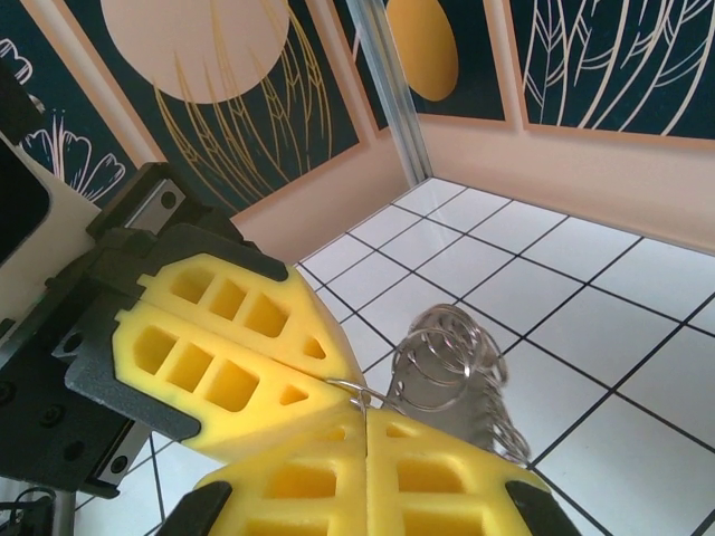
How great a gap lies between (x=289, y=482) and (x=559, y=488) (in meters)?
0.336

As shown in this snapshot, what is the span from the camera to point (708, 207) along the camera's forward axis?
17.79 inches

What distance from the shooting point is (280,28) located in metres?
0.678

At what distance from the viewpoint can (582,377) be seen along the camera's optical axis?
398mm

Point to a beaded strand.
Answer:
(505,437)

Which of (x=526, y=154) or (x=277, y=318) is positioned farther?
(x=526, y=154)

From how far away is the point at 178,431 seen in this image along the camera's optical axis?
0.322 ft

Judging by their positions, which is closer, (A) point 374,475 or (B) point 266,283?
(A) point 374,475

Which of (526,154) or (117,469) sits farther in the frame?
(526,154)

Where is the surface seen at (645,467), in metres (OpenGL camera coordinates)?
(0.213, -0.144, -0.324)

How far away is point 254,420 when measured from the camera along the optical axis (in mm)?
99

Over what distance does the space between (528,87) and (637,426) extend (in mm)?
417

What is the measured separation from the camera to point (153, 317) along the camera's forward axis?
0.369 ft

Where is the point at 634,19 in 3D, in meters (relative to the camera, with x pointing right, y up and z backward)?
(0.263, 0.241, -0.415)

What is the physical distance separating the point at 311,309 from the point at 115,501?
516mm

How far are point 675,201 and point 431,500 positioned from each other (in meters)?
0.550

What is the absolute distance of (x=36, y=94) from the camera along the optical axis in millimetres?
563

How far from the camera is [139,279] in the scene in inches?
4.69
